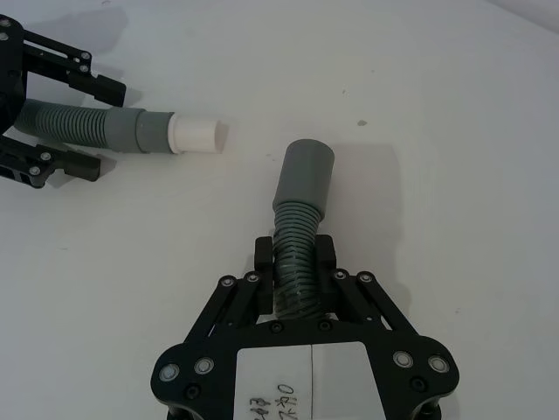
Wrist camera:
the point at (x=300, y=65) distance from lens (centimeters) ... 21
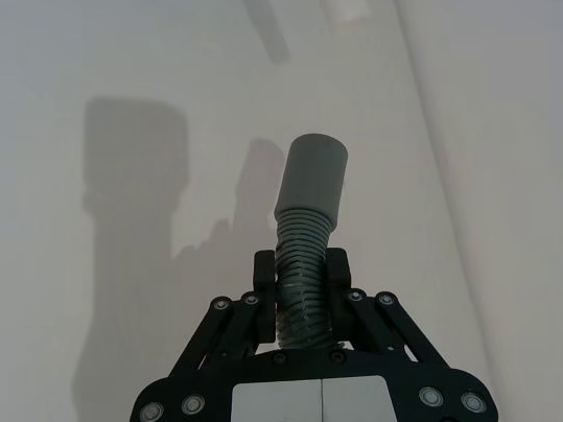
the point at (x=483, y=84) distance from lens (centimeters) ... 36
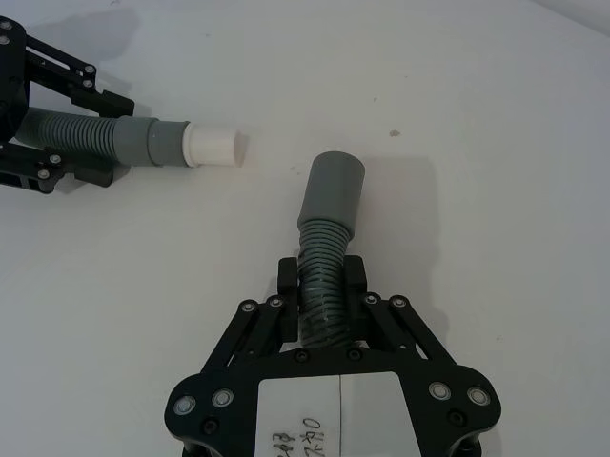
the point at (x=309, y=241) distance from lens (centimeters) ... 17
